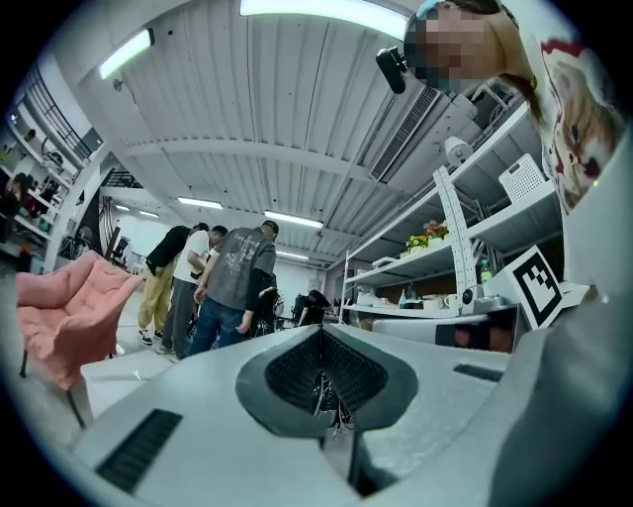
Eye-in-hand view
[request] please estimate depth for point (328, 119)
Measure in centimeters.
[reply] About 144.6 cm
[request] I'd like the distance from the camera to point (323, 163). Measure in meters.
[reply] About 1.931 m
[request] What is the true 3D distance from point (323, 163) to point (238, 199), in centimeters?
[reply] About 240.5 cm
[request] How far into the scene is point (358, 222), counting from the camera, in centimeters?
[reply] About 351.8 cm
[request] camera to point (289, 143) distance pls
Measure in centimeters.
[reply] About 182.8 cm
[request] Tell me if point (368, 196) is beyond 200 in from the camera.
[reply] No
